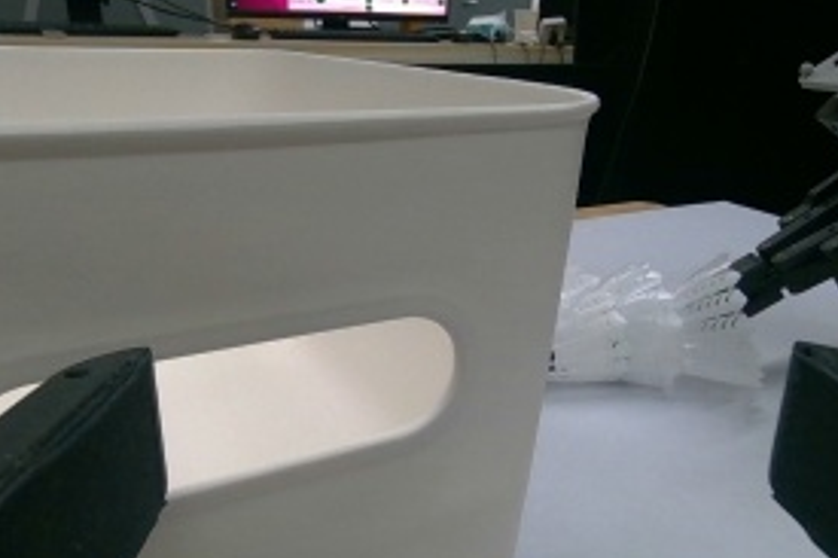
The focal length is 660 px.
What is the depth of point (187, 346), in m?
0.107
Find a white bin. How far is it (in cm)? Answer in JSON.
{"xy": [35, 205], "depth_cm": 8.9}
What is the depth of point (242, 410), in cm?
28.8
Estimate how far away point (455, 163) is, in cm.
11.9
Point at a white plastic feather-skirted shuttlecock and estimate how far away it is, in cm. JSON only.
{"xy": [644, 330], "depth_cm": 31.5}
